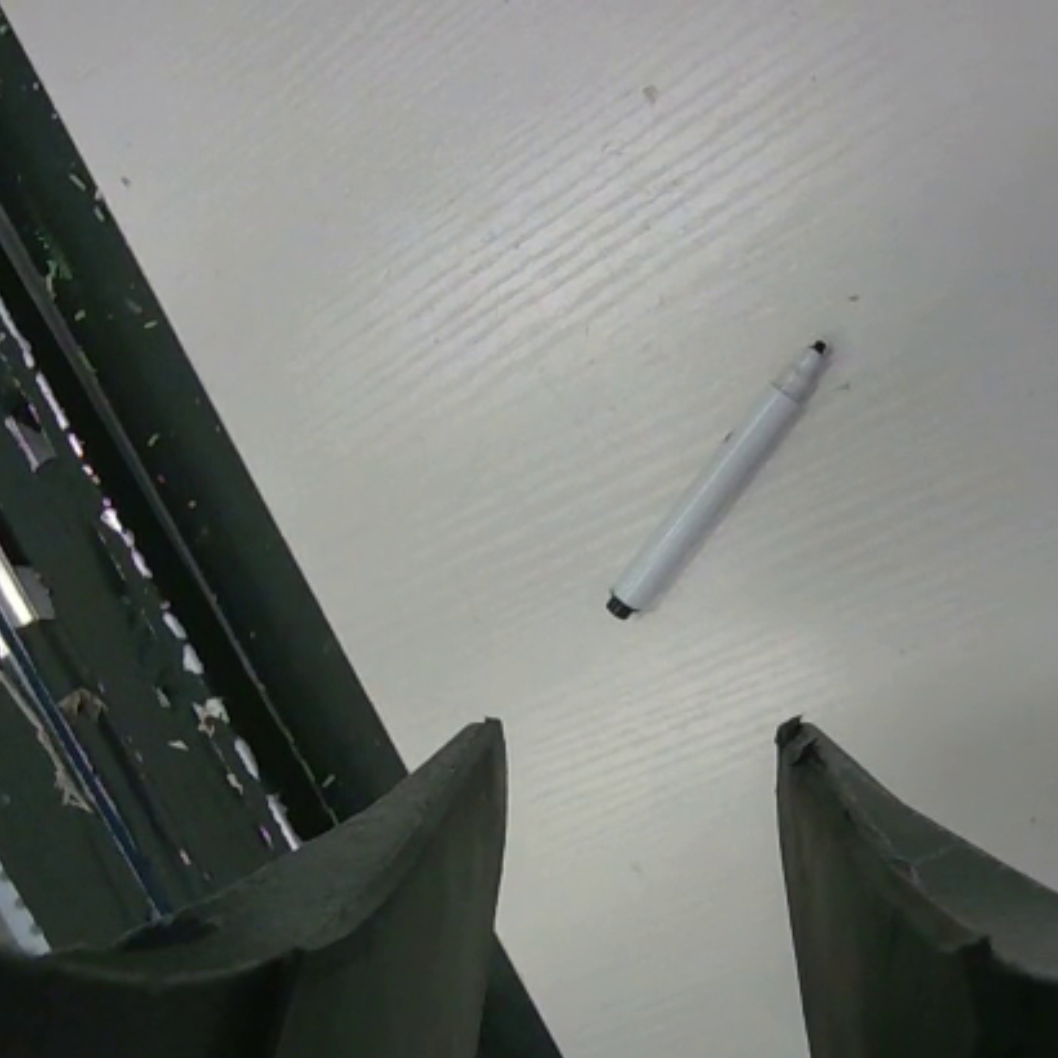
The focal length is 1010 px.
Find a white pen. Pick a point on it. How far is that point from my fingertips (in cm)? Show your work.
Where the fingertips would meet: at (640, 736), depth ≈ 14.9 cm
White pen: at (741, 452), depth ≈ 25.1 cm
Forward = object depth - fingertip depth = 25.1 - 14.9 = 10.2 cm
Right of the fingertips ≈ 2.4 cm
Down from the fingertips ≈ -5.9 cm
Total distance = sqrt(forward^2 + right^2 + down^2) = sqrt(10.2^2 + 2.4^2 + (-5.9)^2) = 12.0 cm
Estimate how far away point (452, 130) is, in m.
0.255
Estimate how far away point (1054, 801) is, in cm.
24.9
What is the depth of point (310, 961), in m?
0.065
